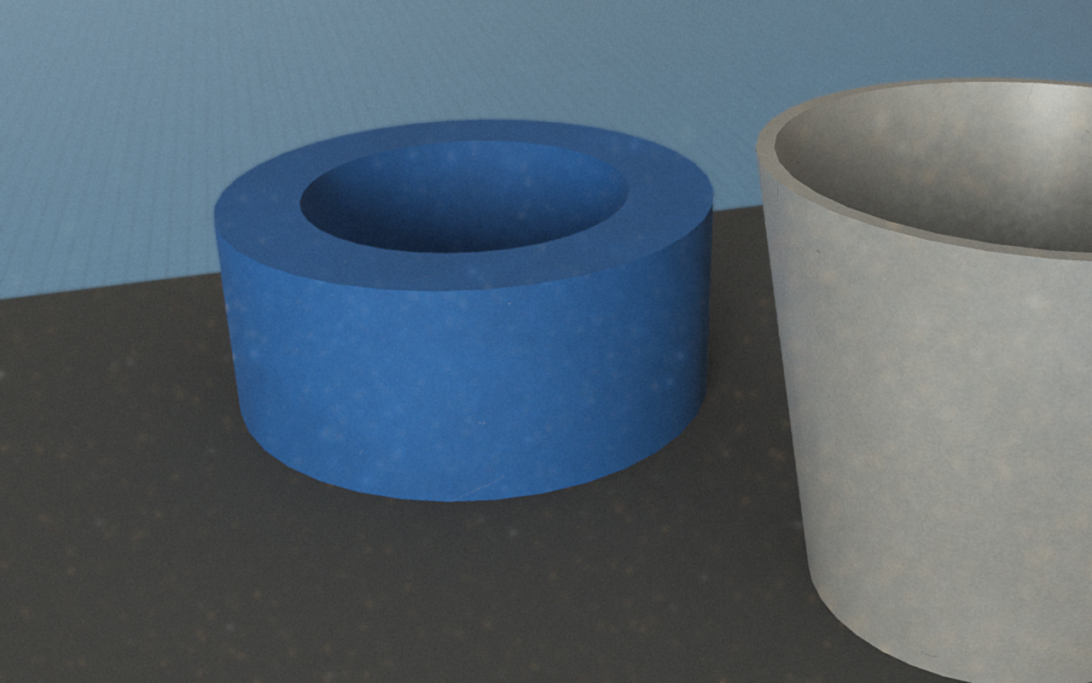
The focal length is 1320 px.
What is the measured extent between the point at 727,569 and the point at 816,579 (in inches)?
0.70

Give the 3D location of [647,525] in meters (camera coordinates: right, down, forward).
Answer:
(0.021, 0.037, 0.266)

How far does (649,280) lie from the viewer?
27.2 centimetres

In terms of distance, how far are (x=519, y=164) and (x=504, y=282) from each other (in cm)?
9.0

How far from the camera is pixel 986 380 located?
188 mm

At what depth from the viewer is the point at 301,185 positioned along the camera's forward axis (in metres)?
0.31

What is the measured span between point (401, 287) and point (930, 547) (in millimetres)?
110

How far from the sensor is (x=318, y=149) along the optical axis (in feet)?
1.10

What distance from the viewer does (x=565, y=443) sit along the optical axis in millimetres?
275

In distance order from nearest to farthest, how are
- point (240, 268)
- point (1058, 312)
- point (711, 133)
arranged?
point (1058, 312) → point (240, 268) → point (711, 133)

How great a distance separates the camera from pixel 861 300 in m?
0.20

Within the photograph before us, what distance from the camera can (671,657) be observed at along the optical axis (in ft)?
0.75

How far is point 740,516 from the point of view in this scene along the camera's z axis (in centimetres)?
26.8

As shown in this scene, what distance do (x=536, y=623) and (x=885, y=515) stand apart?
0.07 meters

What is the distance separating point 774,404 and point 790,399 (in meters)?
0.08

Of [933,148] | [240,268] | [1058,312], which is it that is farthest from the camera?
[240,268]

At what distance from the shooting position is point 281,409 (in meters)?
0.28

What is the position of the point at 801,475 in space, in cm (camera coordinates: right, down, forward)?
(4.6, 2.4, 23.6)

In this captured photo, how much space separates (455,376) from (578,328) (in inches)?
1.05

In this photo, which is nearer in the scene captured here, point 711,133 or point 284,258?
point 284,258

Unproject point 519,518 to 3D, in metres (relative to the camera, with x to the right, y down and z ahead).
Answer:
(-0.005, 0.036, 0.270)
